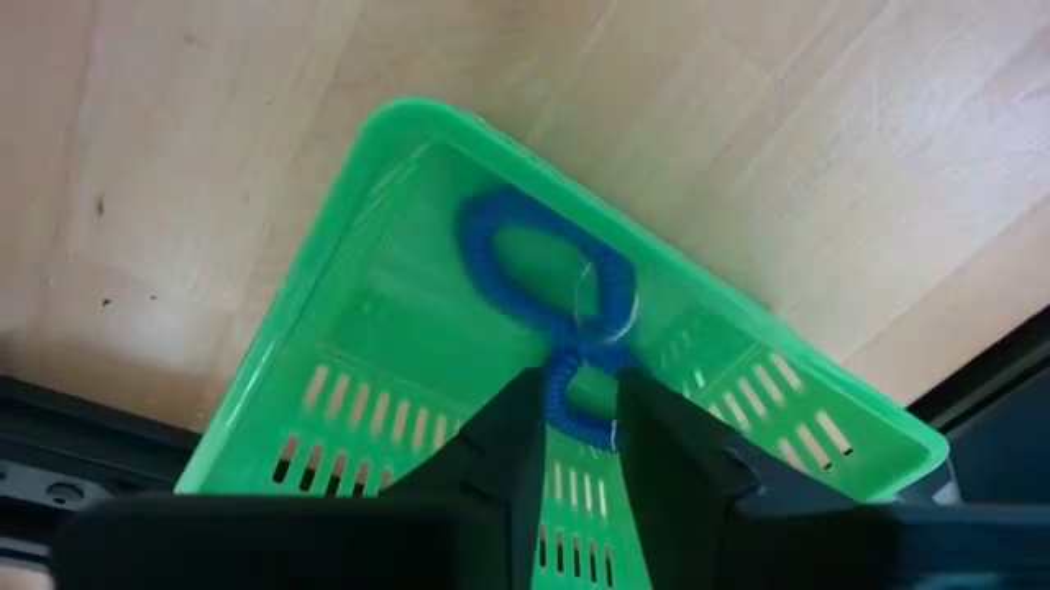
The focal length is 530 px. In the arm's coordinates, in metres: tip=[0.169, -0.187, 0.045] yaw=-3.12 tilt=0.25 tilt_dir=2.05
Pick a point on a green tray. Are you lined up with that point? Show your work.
Green tray: at (384, 351)
Going straight down, the gripper lands at: (544, 265)
Gap right in the image: about -0.051 m
Gap up in the image: about -0.029 m
Image right, in the arm's axes = (cos(yaw), sin(yaw)) = (cos(-3.12), sin(-3.12)) = (-1.000, -0.022)
Image up, in the arm's axes = (-sin(yaw), cos(yaw)) = (0.022, -1.000)
Move = gap right * image right + gap up * image up = -0.051 * (-1.000, -0.022) + (-0.029) * (0.022, -1.000) = (0.050, 0.030) m
Target = tip + move = (0.169, -0.187) + (0.050, 0.030) = (0.219, -0.157) m
Length of the move = sqrt(0.050^2 + 0.030^2) = 0.058 m
Lined up (within 0.02 m)? 0.058 >= 0.02, so no
